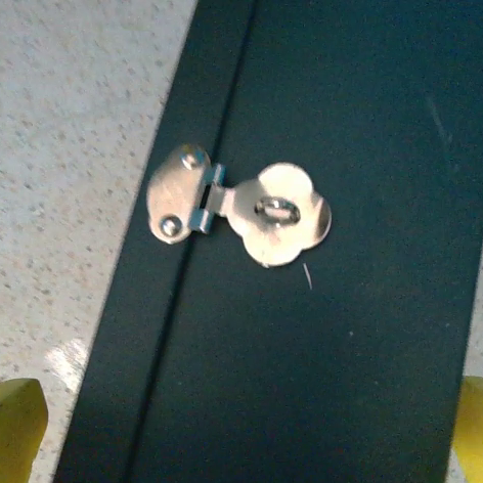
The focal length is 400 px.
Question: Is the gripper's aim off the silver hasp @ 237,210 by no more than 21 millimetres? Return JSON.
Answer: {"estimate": false}

